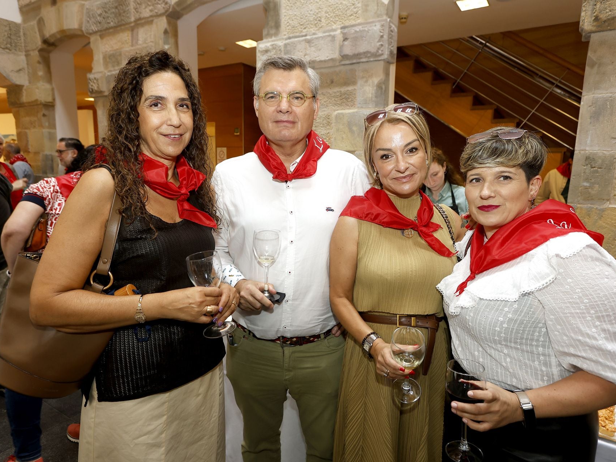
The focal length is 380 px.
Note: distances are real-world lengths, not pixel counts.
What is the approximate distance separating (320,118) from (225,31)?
3.35m

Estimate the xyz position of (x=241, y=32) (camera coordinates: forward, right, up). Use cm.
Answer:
(579, -102, 304)

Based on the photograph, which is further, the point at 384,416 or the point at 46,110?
the point at 46,110

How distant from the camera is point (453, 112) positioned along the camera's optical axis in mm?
6710

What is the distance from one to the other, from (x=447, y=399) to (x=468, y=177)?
32.3 inches

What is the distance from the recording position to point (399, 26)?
208 inches

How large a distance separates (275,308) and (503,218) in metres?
1.03

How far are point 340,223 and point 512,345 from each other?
2.63 ft

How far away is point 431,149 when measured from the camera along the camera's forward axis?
1.70 meters

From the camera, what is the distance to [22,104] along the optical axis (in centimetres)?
614

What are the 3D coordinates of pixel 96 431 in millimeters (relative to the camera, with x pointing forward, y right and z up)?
(1290, -719, -681)

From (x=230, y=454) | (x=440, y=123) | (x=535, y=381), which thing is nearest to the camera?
(x=535, y=381)

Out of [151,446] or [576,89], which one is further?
[576,89]

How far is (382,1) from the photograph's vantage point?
3.05m

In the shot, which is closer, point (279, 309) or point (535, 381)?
point (535, 381)

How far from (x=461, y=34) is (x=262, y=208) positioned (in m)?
5.27

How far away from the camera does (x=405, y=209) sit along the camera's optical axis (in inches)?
67.3

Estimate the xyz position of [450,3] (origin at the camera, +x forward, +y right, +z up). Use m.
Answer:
(4.38, 1.65, 2.64)

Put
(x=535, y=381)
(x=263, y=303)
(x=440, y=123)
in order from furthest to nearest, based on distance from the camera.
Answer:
(x=440, y=123) > (x=263, y=303) > (x=535, y=381)

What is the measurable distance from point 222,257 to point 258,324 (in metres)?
0.37

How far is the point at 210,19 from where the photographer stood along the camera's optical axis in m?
5.22

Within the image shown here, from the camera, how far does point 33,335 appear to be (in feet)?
4.16

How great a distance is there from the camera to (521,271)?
1.19m
